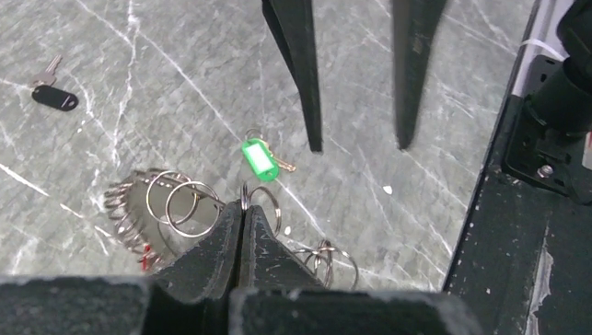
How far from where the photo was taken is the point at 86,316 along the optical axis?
0.101ft

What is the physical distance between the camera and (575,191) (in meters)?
0.400

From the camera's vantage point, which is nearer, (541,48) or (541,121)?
(541,121)

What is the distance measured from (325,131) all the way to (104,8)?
0.323m

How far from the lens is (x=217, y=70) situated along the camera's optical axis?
443 millimetres

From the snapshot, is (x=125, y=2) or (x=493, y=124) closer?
(x=493, y=124)

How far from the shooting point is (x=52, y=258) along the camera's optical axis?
1.002 ft

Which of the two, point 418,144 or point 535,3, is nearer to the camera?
point 418,144

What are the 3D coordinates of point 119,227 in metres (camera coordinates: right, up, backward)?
(-0.151, -0.052, -0.327)

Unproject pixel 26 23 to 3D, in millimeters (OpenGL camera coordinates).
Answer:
(-325, 174, -449)

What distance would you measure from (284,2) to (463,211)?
313 mm

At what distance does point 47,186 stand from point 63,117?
3.18 inches

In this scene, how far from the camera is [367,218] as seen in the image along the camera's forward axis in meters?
0.364

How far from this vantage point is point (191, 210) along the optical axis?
345 millimetres

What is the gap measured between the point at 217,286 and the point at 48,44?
48.0cm

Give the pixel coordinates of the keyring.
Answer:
(141, 205)

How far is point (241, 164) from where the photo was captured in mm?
379

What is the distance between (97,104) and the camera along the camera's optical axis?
39.5cm
